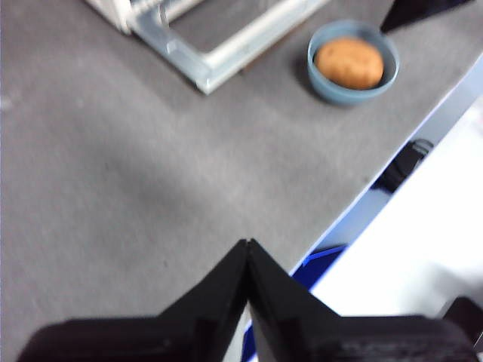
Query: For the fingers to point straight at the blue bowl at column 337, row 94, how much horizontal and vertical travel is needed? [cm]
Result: right: 11.9, up: 2.0
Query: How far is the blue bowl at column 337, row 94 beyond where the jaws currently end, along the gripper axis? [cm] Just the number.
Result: 36.3
